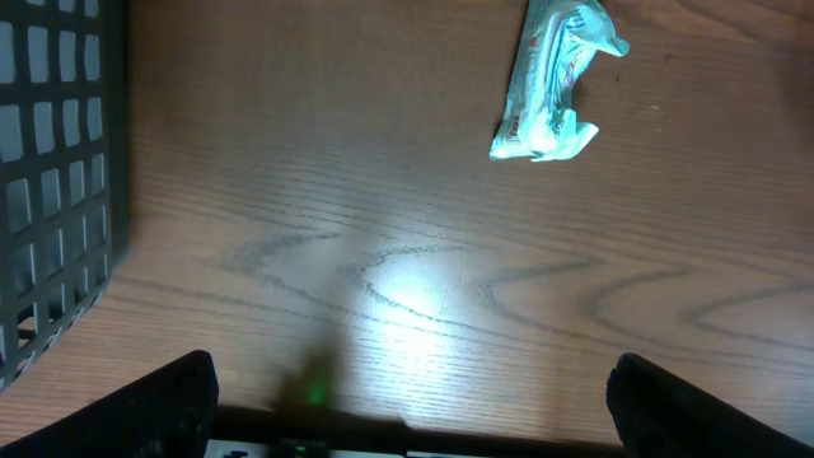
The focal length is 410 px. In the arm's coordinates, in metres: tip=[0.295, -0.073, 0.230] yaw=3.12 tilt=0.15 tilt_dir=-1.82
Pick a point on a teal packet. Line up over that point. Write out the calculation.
Teal packet: at (569, 31)
Where the gripper would land: (399, 179)
Error right in the picture ~ 0.101 m
Error up in the picture ~ 0.101 m
Picture right, in the arm's axes = (cos(yaw), sin(yaw)) = (cos(3.12), sin(3.12)) = (-1.000, 0.022)
Picture up, in the arm's axes = (-sin(yaw), cos(yaw)) = (-0.022, -1.000)
Move = error right * picture right + error up * picture up = 0.101 * (-1.000, 0.022) + 0.101 * (-0.022, -1.000) = (-0.103, -0.099) m
Target = tip + move = (0.295, -0.073) + (-0.103, -0.099) = (0.192, -0.172) m
Length of the move = sqrt((-0.103)**2 + (-0.099)**2) = 0.143 m
Lined up before the move (within 0.02 m)? 0.143 >= 0.02, so no
